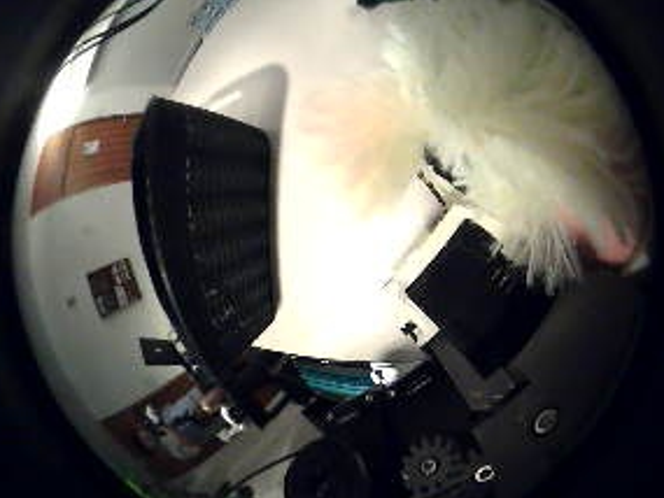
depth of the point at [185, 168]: 4.1 inches
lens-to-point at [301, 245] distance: 8.1 inches
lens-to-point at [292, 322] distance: 10.5 inches
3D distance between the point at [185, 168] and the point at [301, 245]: 5.6 inches
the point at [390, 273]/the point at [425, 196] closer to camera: the point at [425, 196]
